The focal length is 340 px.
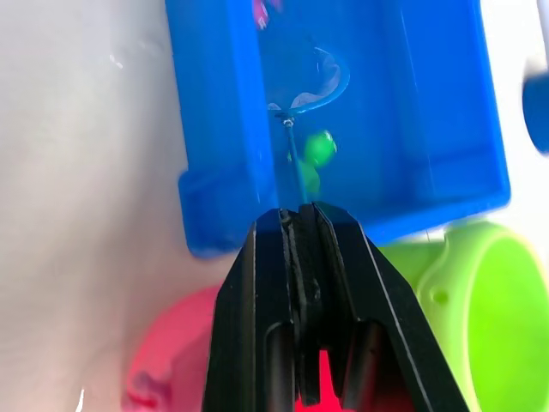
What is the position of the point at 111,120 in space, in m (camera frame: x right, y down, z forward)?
(-0.078, -0.039, 0.159)

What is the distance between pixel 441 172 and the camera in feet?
0.757

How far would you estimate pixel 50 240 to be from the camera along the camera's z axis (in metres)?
0.139

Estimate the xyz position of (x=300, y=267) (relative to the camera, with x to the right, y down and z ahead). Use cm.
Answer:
(0.5, 1.3, 6.8)

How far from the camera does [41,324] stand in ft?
0.443

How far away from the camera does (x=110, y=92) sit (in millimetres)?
160

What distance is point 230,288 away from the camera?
62mm

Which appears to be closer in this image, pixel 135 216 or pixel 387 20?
pixel 135 216

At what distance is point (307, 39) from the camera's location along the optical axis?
0.204m

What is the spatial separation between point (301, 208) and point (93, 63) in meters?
0.135

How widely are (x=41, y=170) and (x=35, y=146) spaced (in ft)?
0.034

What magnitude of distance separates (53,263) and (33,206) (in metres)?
0.025

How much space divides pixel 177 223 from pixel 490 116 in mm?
199

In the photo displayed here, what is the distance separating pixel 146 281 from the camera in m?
0.158

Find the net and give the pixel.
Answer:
[312,89]

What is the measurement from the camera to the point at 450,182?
0.738ft

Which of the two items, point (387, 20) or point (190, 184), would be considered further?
point (387, 20)

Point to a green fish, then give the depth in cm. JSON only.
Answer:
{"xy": [319, 147], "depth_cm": 19.4}

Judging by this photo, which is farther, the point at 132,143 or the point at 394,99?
the point at 394,99
